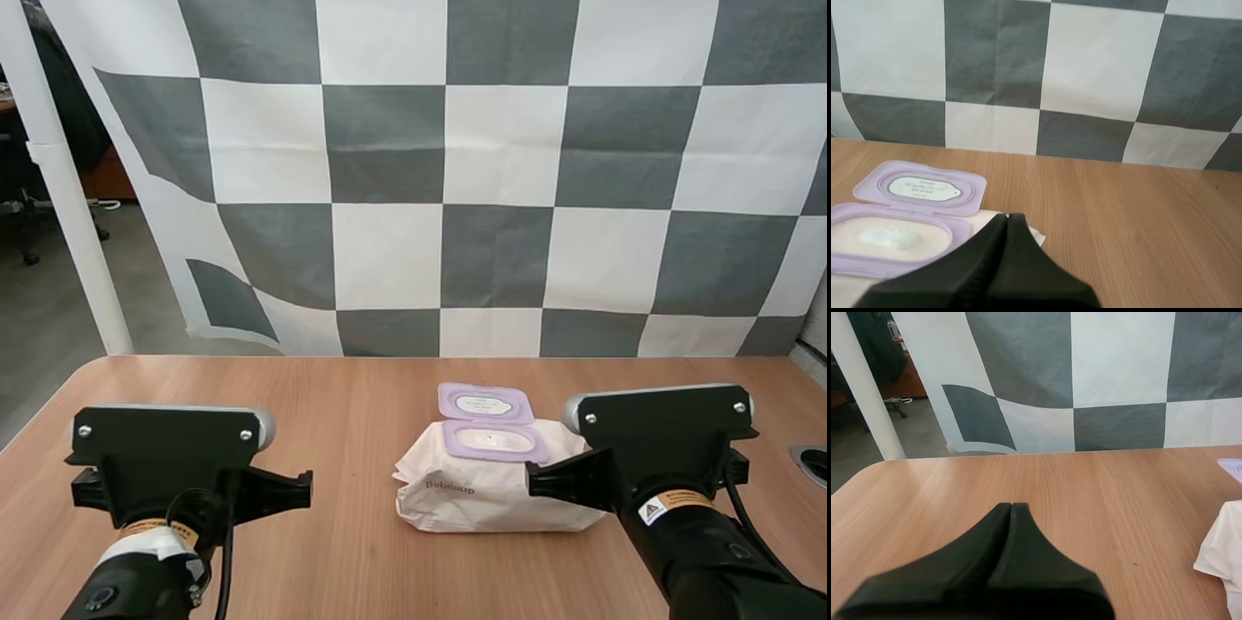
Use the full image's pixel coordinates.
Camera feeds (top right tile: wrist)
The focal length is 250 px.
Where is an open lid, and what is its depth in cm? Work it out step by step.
Position in the image: (921, 187)
Edges: (865, 178), (981, 199)
Apparent size = sqrt((981 - 865)^2 + (199 - 178)^2) = 118 px
True size ≈ 11.0 cm
Distance = focal length * true size / apparent size = 250 * 11.0 / 118 = 23.3 cm
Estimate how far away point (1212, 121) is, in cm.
39.0
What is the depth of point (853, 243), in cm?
16.9
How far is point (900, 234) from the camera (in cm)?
18.2
